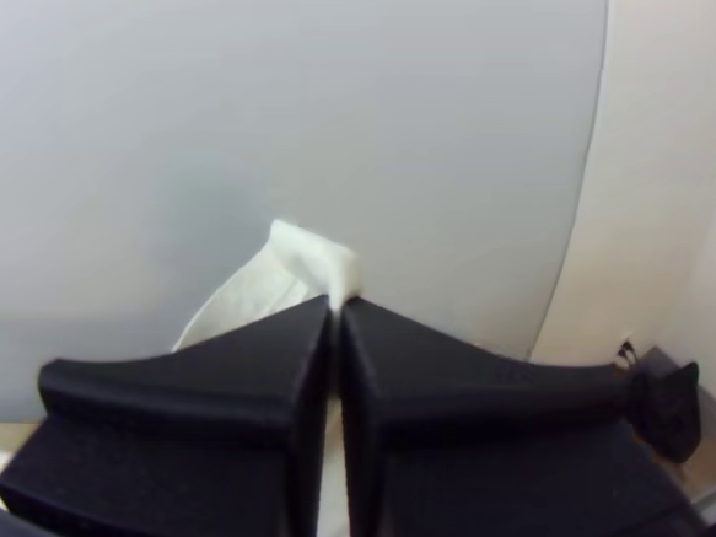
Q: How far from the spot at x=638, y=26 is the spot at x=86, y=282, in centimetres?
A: About 88.6 cm
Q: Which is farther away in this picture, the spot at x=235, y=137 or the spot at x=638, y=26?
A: The spot at x=638, y=26
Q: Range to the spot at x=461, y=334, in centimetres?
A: About 71.3 cm
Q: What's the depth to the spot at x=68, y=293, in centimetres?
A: About 39.8 cm
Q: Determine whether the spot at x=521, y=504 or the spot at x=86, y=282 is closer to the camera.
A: The spot at x=521, y=504
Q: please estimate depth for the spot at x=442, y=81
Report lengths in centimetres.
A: About 43.5 cm
